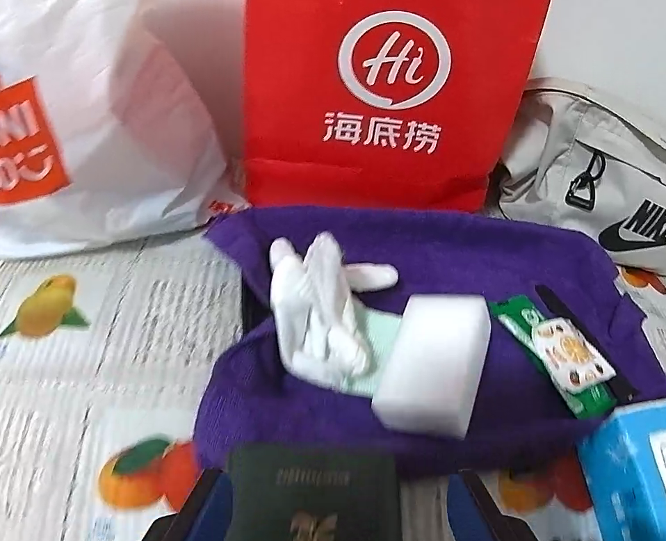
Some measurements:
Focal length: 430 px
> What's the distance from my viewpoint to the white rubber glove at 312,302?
About 254mm.
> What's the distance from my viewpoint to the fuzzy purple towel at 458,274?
About 356mm.
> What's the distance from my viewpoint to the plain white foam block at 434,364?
About 222mm.
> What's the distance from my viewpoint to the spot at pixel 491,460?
About 218mm.
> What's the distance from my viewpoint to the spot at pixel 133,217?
About 308mm.
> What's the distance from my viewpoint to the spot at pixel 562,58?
About 407mm.
